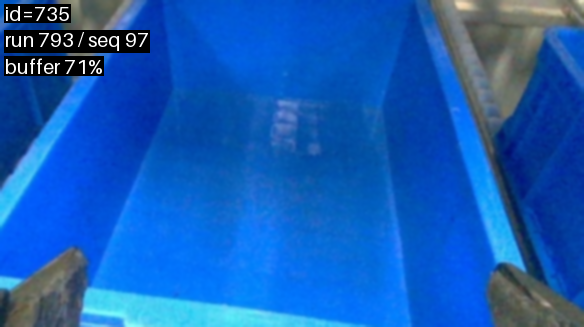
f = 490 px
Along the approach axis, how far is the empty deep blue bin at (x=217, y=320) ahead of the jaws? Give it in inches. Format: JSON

{"result_in": 4.3}

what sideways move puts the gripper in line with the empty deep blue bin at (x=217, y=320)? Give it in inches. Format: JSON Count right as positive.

{"right_in": -0.8}

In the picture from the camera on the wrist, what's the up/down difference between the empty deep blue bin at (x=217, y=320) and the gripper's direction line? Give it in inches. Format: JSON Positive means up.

{"up_in": -5.5}

